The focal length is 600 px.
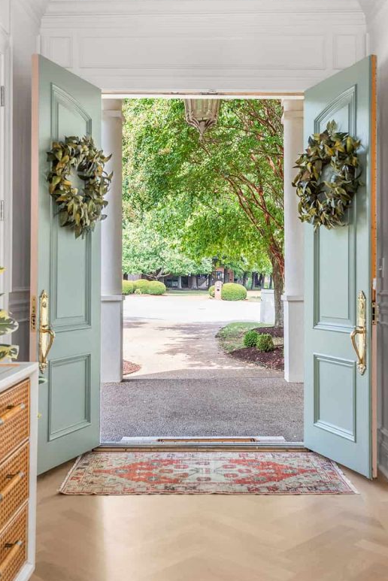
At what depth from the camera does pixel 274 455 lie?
4.12 metres

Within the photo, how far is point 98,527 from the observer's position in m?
2.98

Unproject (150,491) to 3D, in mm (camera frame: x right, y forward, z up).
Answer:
(-247, 3460, -1130)

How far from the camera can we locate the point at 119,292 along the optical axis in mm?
6953

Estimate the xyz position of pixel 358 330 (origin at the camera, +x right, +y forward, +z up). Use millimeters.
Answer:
(976, 3577, -234)

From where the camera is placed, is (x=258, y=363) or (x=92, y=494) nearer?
(x=92, y=494)

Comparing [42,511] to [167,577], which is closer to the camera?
[167,577]

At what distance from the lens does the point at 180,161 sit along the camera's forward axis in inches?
344

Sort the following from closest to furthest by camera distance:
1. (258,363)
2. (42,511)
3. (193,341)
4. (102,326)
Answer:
(42,511), (102,326), (258,363), (193,341)

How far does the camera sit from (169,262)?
16.5m

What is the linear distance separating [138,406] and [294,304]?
201 cm

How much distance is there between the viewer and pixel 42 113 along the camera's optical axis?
348 cm

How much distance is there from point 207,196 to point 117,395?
162 inches

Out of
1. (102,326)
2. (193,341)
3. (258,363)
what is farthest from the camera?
(193,341)

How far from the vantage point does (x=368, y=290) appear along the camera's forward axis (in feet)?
11.6

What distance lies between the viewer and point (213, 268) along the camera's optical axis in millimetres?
18208

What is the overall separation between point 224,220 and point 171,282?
481 inches

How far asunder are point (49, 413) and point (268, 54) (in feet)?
9.40

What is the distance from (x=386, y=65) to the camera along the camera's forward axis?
12.3ft

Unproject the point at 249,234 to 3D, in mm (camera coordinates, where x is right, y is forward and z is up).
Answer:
(868, 9376, 890)

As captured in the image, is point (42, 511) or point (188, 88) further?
point (188, 88)

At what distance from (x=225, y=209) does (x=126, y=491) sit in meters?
6.47

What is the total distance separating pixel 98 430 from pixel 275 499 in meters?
1.45
